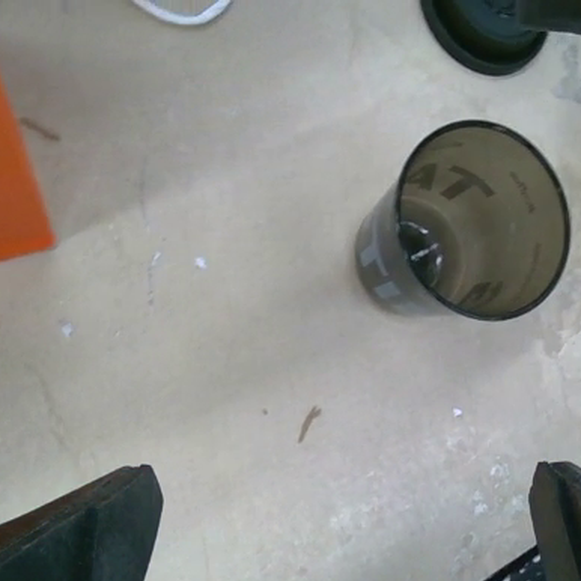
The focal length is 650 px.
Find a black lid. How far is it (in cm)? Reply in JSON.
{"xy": [492, 45], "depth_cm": 38.2}
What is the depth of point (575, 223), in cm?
41.7
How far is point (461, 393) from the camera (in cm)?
38.1
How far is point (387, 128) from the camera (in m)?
0.369
